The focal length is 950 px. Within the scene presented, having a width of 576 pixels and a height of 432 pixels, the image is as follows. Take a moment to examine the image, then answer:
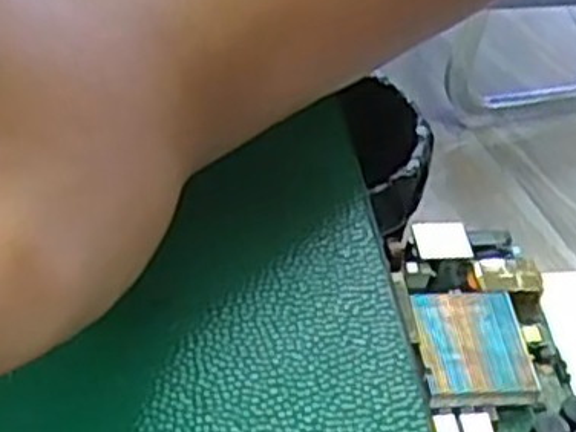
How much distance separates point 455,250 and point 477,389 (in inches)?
6.45

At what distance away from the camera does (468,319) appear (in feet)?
2.944

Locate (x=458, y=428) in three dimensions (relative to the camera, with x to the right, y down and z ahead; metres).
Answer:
(0.143, 0.179, 0.816)

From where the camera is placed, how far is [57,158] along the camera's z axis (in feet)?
0.435

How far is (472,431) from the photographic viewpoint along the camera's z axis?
81.3 centimetres

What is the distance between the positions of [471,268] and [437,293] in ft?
0.146

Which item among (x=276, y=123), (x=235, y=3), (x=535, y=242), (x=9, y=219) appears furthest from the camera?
(x=535, y=242)

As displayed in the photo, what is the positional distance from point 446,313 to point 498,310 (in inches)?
2.19

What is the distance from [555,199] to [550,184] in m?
0.028

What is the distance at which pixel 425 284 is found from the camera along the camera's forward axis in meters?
0.956

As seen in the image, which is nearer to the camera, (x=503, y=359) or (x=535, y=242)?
(x=503, y=359)

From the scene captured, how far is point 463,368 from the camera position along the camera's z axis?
0.855m

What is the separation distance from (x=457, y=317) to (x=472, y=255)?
0.314 feet

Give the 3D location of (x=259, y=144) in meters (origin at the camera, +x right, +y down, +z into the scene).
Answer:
(-0.006, -0.015, 0.197)

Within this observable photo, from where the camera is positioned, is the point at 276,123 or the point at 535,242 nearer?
the point at 276,123

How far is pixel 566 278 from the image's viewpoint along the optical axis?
96.4 centimetres

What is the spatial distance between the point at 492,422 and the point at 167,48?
733 mm

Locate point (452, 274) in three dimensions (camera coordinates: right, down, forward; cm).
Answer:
(16.1, 5.8, 95.5)

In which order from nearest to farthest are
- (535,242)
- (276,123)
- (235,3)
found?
(235,3)
(276,123)
(535,242)

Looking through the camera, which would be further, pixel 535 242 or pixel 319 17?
pixel 535 242

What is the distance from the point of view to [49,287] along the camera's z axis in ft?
0.411

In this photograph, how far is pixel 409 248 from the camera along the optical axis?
37.62 inches

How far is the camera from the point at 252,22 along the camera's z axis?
17.8cm
